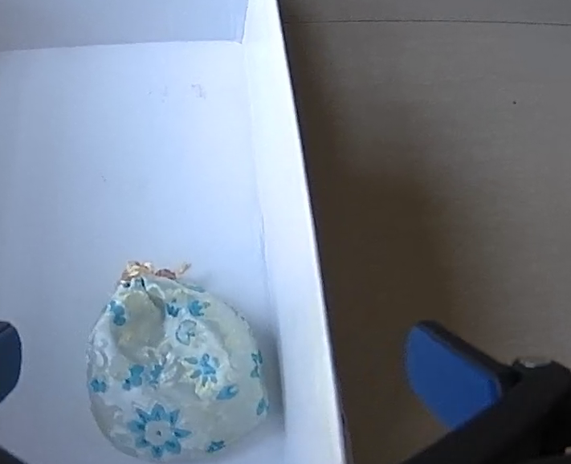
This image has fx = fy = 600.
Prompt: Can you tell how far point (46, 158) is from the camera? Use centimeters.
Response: 35.3

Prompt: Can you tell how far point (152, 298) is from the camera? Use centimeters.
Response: 31.8

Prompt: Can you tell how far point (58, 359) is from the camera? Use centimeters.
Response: 30.3

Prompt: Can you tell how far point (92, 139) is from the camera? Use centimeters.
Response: 36.4

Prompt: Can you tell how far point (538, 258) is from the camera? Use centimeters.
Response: 56.7

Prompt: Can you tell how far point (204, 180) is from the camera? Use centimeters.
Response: 36.0

